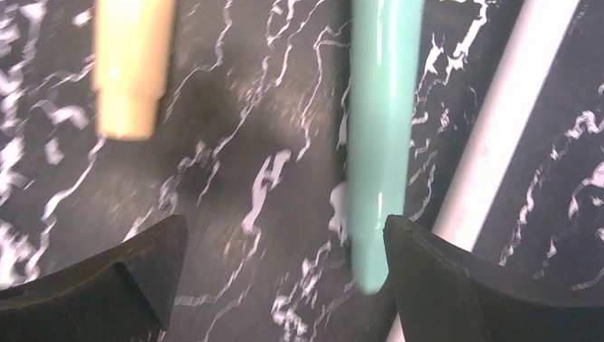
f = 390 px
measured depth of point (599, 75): 0.26m
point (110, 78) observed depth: 0.17m
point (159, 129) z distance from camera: 0.20m
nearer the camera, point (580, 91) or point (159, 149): point (159, 149)
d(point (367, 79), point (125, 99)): 0.12m
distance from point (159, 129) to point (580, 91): 0.27m
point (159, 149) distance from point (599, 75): 0.28m
